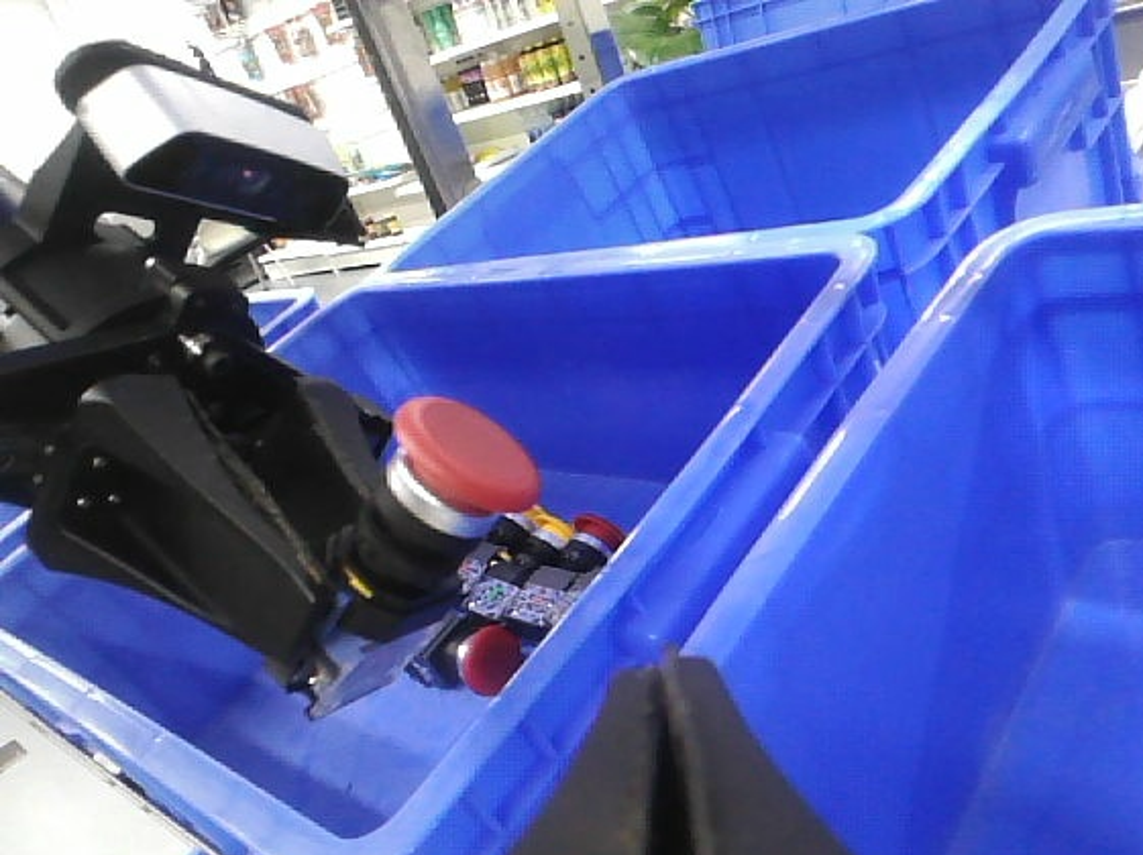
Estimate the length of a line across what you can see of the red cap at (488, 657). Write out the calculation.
Real size ≈ 3.5 cm
Edges: (467, 684), (509, 632)
Size in the image = √((509 − 467)² + (684 − 632)²) = 67 px
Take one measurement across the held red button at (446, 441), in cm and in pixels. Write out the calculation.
Real size ≈ 3.6 cm
Edges: (404, 405), (524, 510)
Size in the image = √((524 − 404)² + (510 − 405)²) = 159 px
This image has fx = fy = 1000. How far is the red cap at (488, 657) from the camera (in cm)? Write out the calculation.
Depth = focal length × real size / size in the image = 1000 × 3.5 / 67 = 52.2 cm
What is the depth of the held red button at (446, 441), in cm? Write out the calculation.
Depth = focal length × real size / size in the image = 1000 × 3.6 / 159 = 22.6 cm
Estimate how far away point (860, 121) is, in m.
0.756
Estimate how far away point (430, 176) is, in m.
1.354
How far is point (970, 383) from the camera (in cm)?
36.6
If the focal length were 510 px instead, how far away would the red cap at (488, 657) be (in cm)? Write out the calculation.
Depth = focal length × real size / size in the image = 510 × 3.5 / 67 = 26.6 cm
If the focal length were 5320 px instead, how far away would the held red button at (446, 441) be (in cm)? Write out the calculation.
Depth = focal length × real size / size in the image = 5320 × 3.6 / 159 = 120.5 cm
